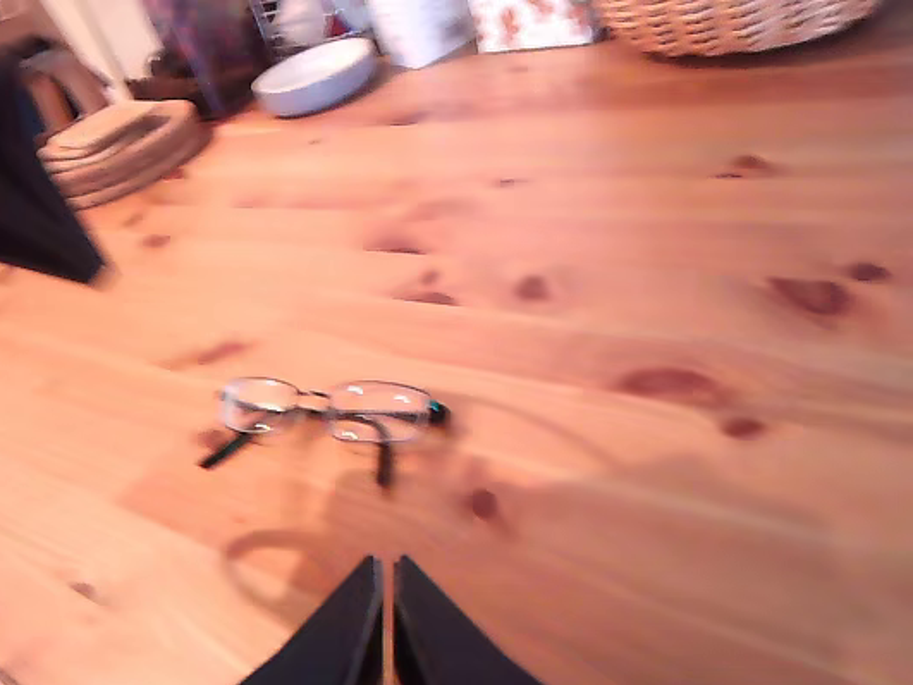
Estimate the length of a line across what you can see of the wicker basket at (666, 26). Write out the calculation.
Real size ≈ 15.6 cm
Edge pixels: (611, 27), (841, 27)
Apparent size = 841 − 611 = 230 px
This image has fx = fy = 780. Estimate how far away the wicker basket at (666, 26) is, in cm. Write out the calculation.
Distance from the camera = focal length × real size / apparent size = 780 × 15.6 / 230 = 52.9 cm
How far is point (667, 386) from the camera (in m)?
0.328
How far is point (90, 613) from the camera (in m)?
0.336
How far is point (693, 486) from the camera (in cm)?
28.4
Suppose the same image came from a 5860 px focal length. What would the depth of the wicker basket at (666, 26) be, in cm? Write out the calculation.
Distance from the camera = focal length × real size / apparent size = 5860 × 15.6 / 230 = 397.5 cm
